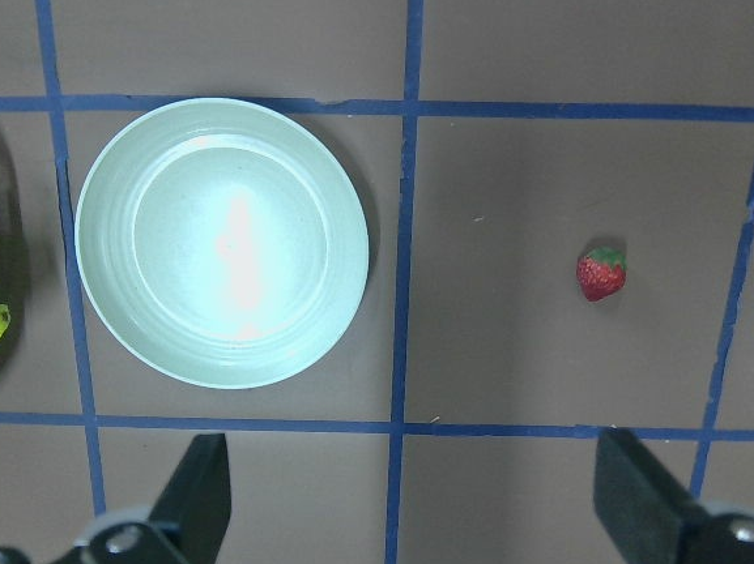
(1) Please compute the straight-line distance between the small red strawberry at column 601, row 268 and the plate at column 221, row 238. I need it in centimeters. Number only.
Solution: 26.1
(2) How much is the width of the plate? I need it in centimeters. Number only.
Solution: 19.6
